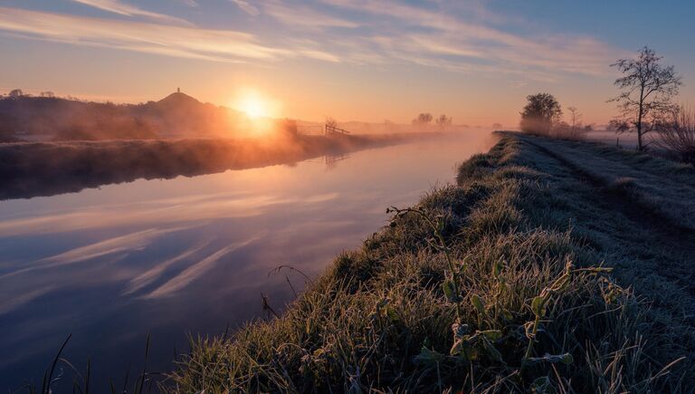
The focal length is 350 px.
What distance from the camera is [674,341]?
9.18ft

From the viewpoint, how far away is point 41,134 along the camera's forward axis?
57.8 m

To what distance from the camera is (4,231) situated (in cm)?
941

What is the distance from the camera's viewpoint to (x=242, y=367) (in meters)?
2.47

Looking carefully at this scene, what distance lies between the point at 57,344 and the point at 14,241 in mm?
5744

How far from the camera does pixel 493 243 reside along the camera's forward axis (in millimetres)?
4391

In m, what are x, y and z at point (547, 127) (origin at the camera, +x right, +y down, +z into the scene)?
(34.60, -12.03, 59.81)

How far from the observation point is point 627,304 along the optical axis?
247cm

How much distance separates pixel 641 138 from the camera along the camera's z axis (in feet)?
97.7

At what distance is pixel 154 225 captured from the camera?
10.4 meters

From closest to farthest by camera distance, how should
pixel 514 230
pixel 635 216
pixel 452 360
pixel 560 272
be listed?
pixel 452 360 → pixel 560 272 → pixel 514 230 → pixel 635 216

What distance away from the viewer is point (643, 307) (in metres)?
2.91

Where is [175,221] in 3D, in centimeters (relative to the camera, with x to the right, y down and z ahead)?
(-541, 77, 1088)

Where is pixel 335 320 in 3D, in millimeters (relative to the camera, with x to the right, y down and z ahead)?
(-103, 1036, 2916)

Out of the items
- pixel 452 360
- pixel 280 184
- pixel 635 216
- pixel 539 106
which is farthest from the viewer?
pixel 539 106

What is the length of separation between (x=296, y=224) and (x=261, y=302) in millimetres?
4867

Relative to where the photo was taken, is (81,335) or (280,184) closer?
(81,335)

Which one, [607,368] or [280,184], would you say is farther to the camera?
[280,184]

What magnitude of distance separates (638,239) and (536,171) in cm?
548

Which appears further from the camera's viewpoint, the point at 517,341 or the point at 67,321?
the point at 67,321

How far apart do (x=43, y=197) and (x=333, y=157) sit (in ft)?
81.9

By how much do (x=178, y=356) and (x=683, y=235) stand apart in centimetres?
917

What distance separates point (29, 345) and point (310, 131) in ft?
166
